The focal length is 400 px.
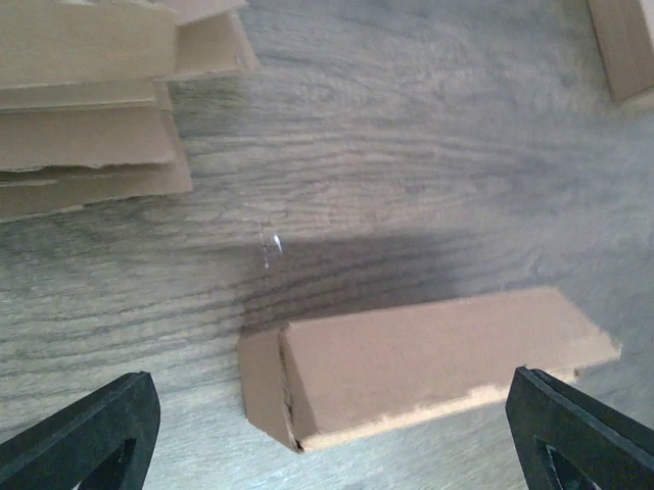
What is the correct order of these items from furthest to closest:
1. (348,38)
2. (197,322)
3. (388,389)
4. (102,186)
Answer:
1. (348,38)
2. (197,322)
3. (102,186)
4. (388,389)

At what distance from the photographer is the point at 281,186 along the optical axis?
0.931ft

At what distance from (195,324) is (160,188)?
8.4 centimetres

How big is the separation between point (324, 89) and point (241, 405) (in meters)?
0.237

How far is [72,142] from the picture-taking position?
0.201 metres

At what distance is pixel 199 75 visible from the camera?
0.803 feet

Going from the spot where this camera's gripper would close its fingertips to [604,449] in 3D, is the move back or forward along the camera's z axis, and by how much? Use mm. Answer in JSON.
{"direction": "back", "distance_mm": 32}

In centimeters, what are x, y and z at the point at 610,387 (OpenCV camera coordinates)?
(27.0, 13.4, 38.2)

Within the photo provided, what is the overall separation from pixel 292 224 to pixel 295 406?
146 mm

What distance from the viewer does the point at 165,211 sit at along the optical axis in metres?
0.250

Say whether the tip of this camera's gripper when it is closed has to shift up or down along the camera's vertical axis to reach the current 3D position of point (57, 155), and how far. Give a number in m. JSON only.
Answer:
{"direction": "up", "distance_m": 0.079}

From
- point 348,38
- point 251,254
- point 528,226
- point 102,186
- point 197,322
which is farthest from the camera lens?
point 528,226

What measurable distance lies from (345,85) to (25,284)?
257 millimetres

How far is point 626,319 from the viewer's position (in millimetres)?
410

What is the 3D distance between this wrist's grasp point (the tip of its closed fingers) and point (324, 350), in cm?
7.7

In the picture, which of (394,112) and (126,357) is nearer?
(126,357)

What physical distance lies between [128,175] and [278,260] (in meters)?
0.105

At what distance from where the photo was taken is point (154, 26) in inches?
7.52

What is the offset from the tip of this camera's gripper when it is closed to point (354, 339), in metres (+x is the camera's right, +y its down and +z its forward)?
(0.010, 0.006, 0.085)

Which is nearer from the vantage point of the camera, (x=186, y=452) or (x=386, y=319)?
(x=386, y=319)

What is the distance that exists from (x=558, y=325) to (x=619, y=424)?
0.581 feet

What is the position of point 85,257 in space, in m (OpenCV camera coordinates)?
(-0.141, 0.005, 0.228)

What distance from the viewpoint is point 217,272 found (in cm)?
25.6

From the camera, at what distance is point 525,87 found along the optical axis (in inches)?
16.14

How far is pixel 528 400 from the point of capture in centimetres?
8.6

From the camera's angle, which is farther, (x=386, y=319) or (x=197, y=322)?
(x=197, y=322)

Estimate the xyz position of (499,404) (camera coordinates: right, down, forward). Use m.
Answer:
(0.138, 0.128, 0.326)
